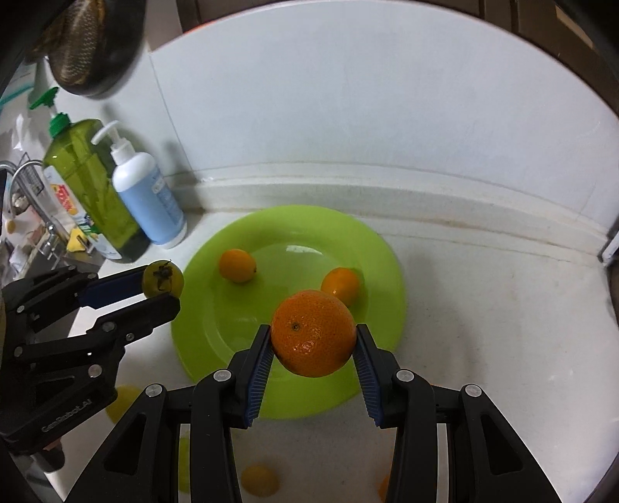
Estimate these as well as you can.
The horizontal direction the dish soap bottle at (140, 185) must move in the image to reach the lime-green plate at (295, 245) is right.
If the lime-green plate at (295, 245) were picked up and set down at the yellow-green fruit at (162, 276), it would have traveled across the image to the left.
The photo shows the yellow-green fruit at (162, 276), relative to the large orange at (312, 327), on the left.
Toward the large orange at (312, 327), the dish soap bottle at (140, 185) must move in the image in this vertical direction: down.
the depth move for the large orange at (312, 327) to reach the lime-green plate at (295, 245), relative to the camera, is farther
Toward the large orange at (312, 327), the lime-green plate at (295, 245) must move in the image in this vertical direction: down.
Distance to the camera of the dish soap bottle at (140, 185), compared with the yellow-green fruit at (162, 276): farther.
